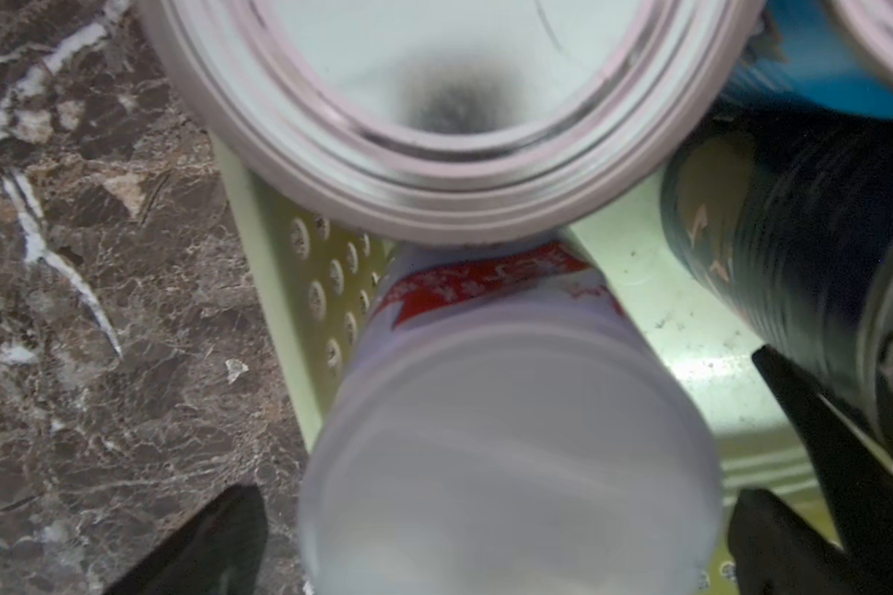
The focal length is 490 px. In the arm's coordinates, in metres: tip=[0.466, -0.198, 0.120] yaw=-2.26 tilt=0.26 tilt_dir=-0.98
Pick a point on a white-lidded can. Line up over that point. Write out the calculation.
White-lidded can: pixel (509, 505)
Spot straight below the gripper: (496, 513)
Offset right in the picture ≈ 0.000 m
Offset up in the picture ≈ 0.020 m
Picture right, in the arm's axes = (cos(yaw), sin(yaw)) = (cos(-2.26), sin(-2.26)) = (-0.636, -0.772)
Picture up, in the arm's axes = (-sin(yaw), cos(yaw)) = (0.772, -0.636)
Move = offset right · picture right + offset up · picture up = 0.000 · (-0.636, -0.772) + 0.020 · (0.772, -0.636) = (0.015, -0.013) m
Goal = tip + move = (0.466, -0.198) + (0.015, -0.013) = (0.481, -0.211) m
Length of the move = √(0.015² + (-0.013)²) = 0.01985 m
Lined up before the move (within 0.02 m)? 0.01985 < 0.02, so yes
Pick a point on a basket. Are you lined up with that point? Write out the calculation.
Basket: pixel (699, 325)
Spot straight below the gripper: (496, 513)
Offset right in the picture ≈ 0.092 m
Offset up in the picture ≈ -0.007 m (as if seen from straight overhead; perspective puts the point's pixel above the landing spot)
Picture right, in the arm's axes = (cos(yaw), sin(yaw)) = (cos(-2.26), sin(-2.26)) = (-0.636, -0.772)
Picture up, in the arm's axes = (-sin(yaw), cos(yaw)) = (0.772, -0.636)
Move = offset right · picture right + offset up · picture up = 0.092 · (-0.636, -0.772) + (-0.007) · (0.772, -0.636) = (-0.064, -0.067) m
Goal = tip + move = (0.466, -0.198) + (-0.064, -0.067) = (0.402, -0.265) m
Length of the move = √((-0.064)² + (-0.067)²) = 0.093 m
Lined up (within 0.02 m)? 0.093 ≥ 0.02, so no
